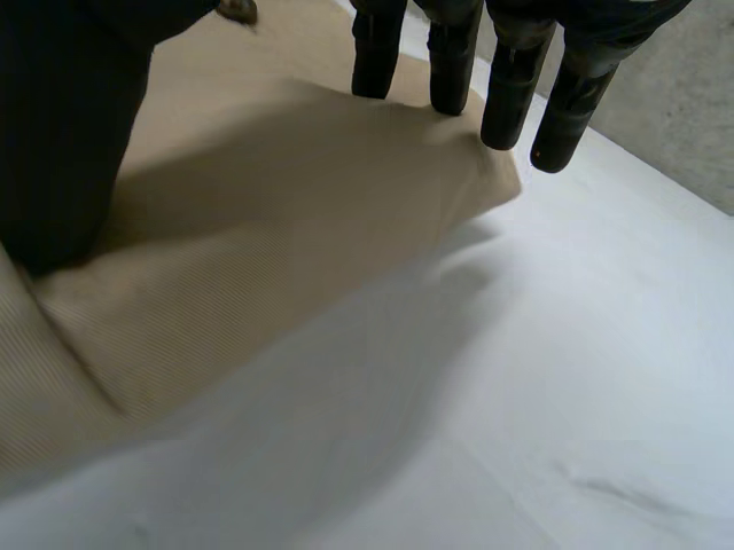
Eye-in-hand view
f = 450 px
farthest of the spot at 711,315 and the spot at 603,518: the spot at 711,315
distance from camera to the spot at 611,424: 0.162 m
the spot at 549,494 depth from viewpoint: 0.130 m
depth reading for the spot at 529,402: 0.155 m
